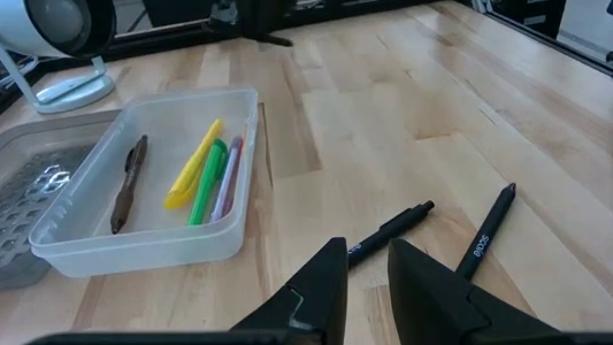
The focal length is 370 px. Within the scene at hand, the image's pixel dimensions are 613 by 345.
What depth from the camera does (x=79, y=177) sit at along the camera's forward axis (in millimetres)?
311

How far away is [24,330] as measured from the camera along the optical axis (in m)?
0.245

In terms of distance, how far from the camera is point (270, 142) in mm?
384

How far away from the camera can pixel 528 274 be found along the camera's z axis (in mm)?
214

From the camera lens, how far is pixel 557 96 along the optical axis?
371mm

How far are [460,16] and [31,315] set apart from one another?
0.664m

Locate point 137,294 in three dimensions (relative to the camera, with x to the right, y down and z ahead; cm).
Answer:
(-11.2, 8.2, 25.2)

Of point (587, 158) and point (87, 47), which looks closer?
point (587, 158)

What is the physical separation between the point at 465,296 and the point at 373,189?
23.1 centimetres

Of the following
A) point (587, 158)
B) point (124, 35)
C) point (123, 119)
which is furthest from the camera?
point (124, 35)

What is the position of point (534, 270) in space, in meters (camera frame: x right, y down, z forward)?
(0.139, 0.060, 0.215)

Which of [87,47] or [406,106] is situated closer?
[406,106]

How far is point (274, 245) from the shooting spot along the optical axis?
0.880 ft

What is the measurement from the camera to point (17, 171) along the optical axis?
1.313 feet

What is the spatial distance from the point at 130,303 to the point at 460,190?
245 millimetres

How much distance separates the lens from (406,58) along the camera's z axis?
50.5 cm

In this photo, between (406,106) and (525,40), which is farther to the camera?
(525,40)

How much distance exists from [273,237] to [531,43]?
1.468ft

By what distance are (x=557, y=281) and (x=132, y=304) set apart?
266 mm

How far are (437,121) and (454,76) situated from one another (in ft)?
0.373

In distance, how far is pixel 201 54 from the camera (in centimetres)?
62.3

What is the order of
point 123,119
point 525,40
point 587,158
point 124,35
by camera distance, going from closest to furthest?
point 587,158
point 123,119
point 525,40
point 124,35

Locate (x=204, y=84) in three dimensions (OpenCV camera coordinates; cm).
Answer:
(-14.2, -12.2, 53.5)
